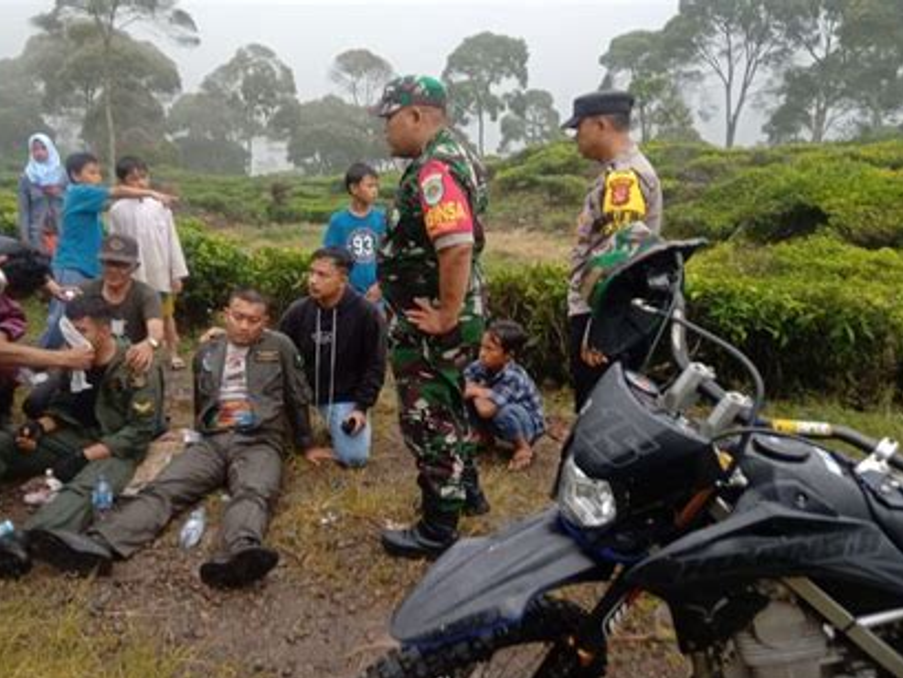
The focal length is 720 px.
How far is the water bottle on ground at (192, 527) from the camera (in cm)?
306.6
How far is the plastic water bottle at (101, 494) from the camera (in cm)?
314.3
